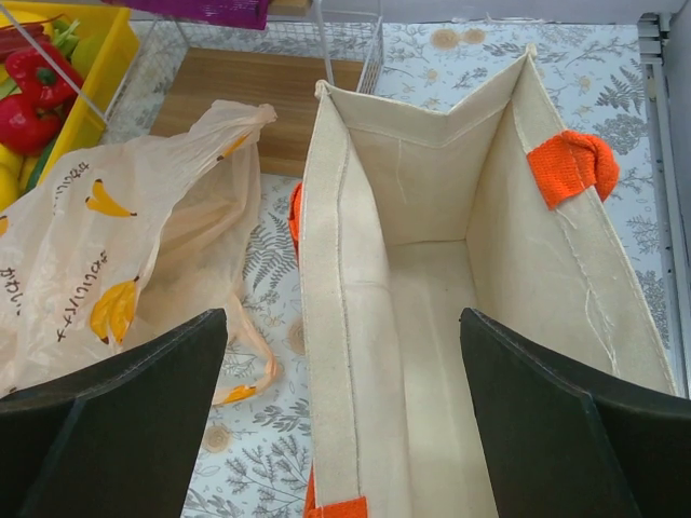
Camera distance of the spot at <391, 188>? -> Approximately 12.9 in.
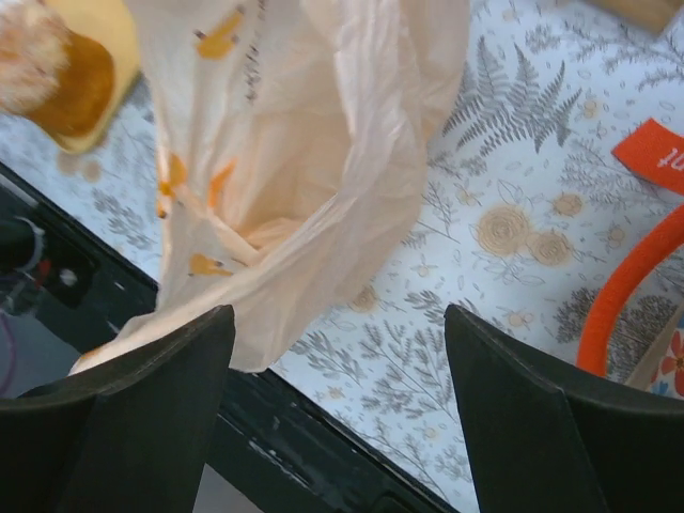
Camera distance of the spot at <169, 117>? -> Approximately 11.1 in.
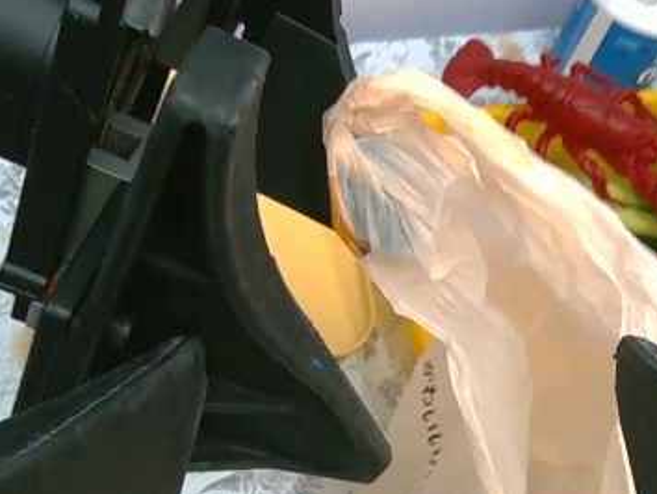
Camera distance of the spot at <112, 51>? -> Approximately 5.2 in.
